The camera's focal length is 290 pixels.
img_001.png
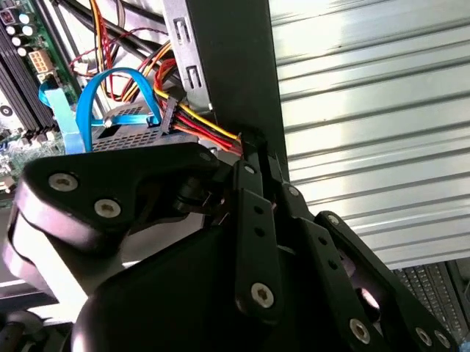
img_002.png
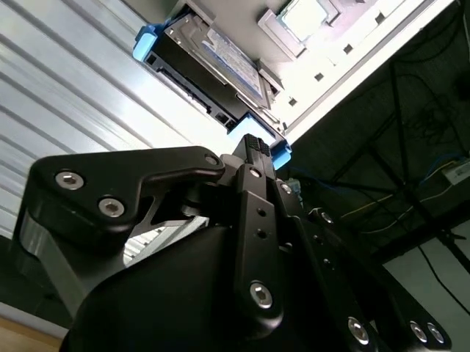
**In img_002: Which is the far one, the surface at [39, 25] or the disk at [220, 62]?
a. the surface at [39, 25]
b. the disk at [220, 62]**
a

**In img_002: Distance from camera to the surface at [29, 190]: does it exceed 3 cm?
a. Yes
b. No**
a

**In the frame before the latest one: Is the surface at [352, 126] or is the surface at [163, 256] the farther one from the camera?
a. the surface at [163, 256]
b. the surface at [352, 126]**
b

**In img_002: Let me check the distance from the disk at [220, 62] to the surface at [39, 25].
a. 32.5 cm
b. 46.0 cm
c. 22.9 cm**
c

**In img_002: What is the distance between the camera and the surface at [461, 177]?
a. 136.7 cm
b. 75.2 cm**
a

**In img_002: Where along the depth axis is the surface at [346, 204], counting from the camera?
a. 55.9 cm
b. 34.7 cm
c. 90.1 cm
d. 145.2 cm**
d

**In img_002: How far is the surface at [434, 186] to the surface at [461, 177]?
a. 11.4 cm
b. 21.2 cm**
a

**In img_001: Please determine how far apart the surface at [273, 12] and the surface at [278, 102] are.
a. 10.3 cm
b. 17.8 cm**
b

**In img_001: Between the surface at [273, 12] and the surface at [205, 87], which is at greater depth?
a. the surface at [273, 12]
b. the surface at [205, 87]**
a

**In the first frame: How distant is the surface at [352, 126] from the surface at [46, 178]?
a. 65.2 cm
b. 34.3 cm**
b

